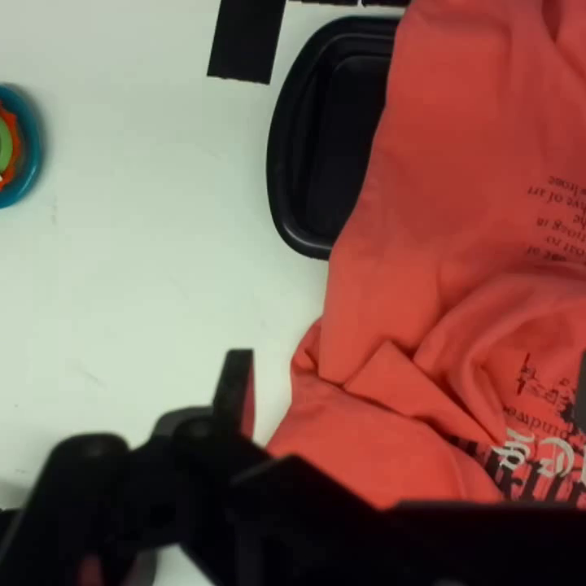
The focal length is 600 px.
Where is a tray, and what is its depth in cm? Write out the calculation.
Location: (338, 150)
Opposite edges: (273, 115), (371, 141)
Size in pixels = √((371 - 273)² + (141 - 115)²) = 101 px
True size ≈ 6.8 cm
Distance = focal length × true size / size in pixels = 600 × 6.8 / 101 = 40.4 cm
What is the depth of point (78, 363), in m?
0.47
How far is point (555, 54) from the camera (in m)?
0.33
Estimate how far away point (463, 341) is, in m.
0.35
